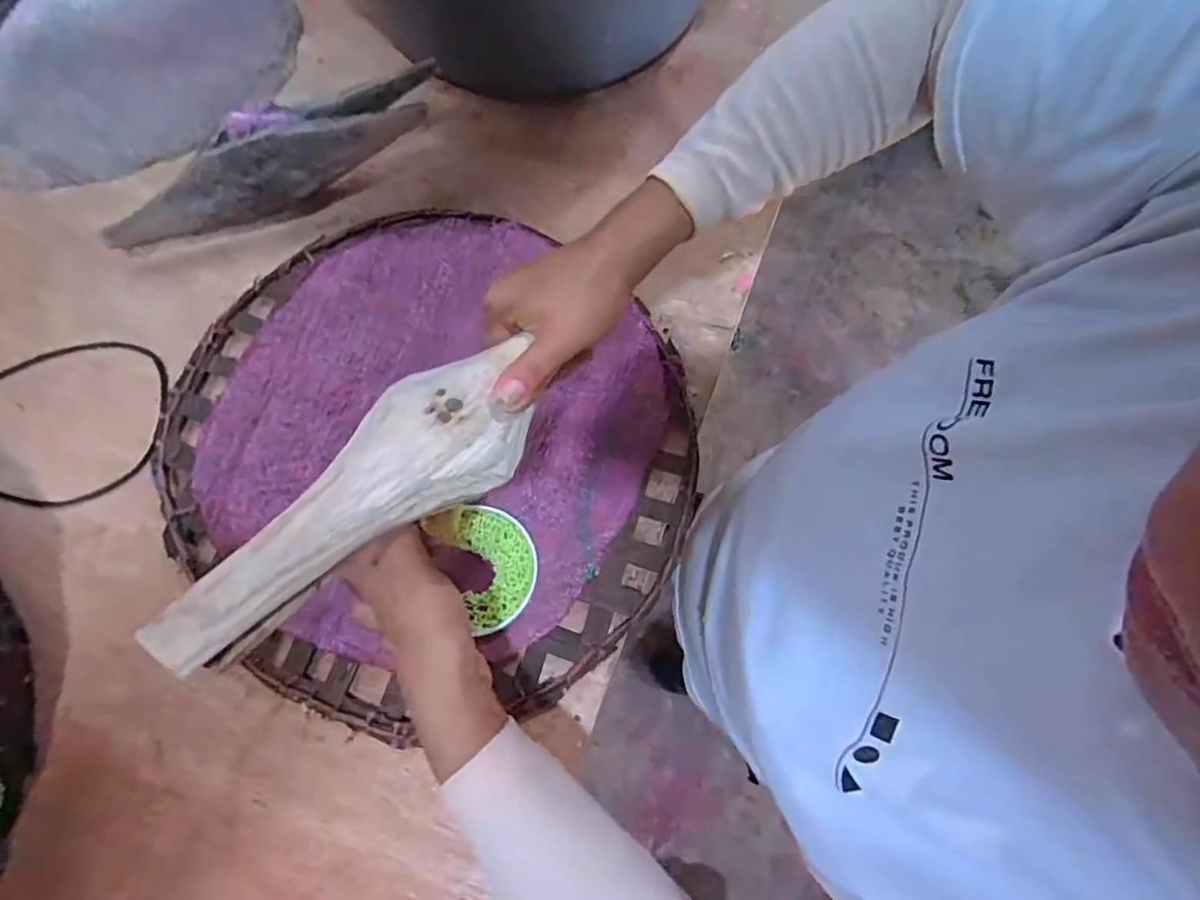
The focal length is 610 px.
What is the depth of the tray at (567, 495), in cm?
45.3
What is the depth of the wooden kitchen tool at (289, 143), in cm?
48.8
